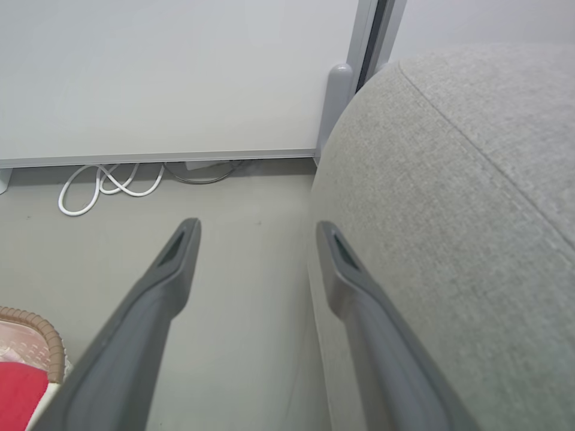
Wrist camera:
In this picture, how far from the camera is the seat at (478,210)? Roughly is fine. 0.13 m
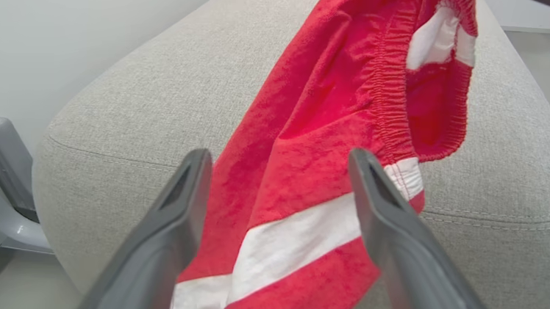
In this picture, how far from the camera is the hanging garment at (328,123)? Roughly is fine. 0.20 m
